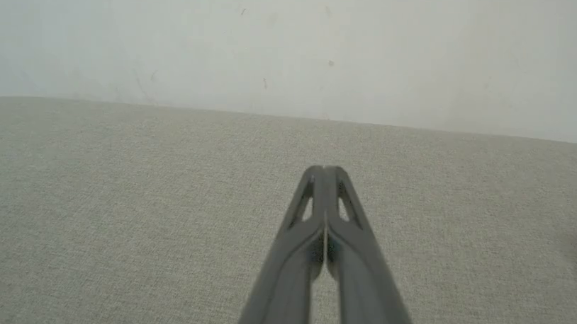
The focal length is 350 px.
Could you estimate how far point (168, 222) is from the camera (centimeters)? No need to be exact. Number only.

31

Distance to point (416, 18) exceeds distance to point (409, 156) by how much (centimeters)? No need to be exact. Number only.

14

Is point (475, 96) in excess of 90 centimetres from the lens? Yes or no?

No

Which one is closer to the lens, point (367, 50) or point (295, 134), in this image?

point (295, 134)

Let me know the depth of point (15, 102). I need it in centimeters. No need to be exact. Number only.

64

